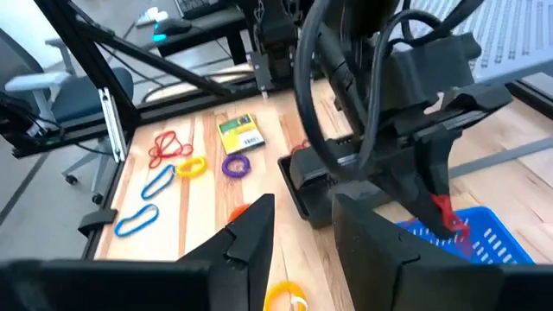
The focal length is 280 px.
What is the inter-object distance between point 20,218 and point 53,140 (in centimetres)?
155.5

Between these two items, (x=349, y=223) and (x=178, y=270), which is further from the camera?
(x=349, y=223)

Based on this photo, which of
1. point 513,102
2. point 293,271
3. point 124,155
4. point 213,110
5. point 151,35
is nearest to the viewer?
point 293,271

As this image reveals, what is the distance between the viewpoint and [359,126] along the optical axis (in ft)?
0.75

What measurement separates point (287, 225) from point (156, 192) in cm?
24.1

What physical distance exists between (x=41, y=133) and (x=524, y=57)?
35.10 inches

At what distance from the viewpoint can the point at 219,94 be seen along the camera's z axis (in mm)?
638

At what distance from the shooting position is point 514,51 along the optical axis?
31.1 cm

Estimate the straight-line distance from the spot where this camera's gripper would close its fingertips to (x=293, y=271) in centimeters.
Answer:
26.0

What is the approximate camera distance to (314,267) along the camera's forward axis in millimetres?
338

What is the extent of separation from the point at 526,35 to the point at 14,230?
2.34m

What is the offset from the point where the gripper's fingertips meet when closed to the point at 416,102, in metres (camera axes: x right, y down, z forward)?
(0.078, -0.053, 0.066)

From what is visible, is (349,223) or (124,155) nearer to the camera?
(349,223)

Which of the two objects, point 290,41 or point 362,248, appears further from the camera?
point 290,41

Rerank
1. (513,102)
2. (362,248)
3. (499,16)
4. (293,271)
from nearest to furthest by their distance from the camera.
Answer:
1. (362,248)
2. (293,271)
3. (499,16)
4. (513,102)

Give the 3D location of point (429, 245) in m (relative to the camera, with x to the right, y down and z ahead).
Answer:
(0.036, 0.021, 0.065)

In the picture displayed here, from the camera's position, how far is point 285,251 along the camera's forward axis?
36.0 centimetres

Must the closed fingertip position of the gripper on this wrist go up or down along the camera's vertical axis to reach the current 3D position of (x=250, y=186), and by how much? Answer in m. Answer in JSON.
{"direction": "down", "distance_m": 0.029}

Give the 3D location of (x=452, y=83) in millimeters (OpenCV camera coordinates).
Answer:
(109, -46, 173)

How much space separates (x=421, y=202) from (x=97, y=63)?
1.986 ft

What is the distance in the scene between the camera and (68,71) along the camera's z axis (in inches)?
67.92

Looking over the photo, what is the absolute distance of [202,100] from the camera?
647mm

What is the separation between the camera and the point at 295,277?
1.095 ft

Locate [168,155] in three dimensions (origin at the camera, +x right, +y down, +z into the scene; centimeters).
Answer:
(-21.0, -0.2, 54.3)

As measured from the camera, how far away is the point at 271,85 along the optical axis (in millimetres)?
626

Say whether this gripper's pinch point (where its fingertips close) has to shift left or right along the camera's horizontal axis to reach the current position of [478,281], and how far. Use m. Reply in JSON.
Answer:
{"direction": "right", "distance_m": 0.017}

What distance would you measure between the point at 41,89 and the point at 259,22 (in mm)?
1213
